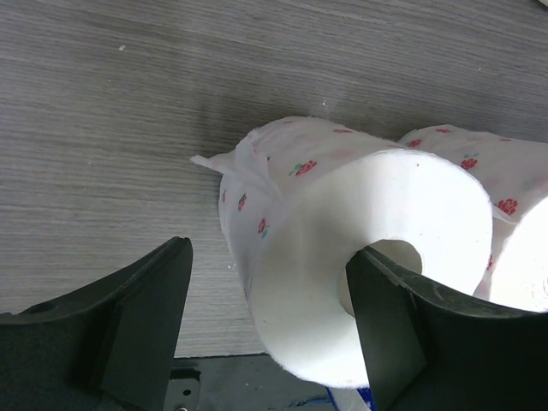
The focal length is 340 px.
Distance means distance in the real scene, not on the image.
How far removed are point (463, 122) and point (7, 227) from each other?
0.317 m

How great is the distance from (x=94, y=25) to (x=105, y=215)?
0.107 metres

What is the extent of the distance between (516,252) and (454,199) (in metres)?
0.050

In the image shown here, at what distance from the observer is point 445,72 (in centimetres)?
23.5

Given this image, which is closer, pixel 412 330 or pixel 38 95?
pixel 412 330

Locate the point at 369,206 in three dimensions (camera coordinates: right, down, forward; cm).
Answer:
(3.4, 0.0, 12.0)

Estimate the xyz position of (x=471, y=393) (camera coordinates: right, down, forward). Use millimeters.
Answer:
(36, 34, 61)

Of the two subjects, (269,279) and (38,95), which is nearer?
(269,279)

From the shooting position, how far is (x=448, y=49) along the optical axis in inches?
9.04

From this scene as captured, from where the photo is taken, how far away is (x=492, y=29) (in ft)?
0.765

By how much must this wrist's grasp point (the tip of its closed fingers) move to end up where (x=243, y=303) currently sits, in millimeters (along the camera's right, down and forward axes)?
(-21, 56, 111)

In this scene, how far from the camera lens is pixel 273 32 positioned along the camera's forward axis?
19.8 centimetres

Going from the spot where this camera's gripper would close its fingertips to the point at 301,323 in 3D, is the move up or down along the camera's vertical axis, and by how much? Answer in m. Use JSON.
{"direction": "down", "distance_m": 0.027}

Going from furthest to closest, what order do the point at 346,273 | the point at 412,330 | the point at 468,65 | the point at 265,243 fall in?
the point at 468,65 → the point at 346,273 → the point at 265,243 → the point at 412,330

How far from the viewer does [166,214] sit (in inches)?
8.64

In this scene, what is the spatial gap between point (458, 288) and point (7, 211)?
0.804 feet

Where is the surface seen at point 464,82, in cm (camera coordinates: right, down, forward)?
(13.8, -9.1, 24.2)

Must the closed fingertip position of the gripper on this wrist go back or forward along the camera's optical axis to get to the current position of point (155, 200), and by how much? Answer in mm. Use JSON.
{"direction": "forward", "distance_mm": 65}

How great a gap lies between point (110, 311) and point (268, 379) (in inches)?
10.02

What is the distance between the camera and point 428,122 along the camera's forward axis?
0.807 ft

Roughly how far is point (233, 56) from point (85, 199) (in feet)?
0.407

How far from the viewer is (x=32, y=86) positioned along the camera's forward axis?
0.177 meters

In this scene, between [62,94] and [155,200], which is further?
[155,200]

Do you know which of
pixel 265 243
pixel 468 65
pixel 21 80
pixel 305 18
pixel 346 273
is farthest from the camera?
pixel 468 65

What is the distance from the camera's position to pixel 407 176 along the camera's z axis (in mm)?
120

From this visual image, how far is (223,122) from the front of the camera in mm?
208

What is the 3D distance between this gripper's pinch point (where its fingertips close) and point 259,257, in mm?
33
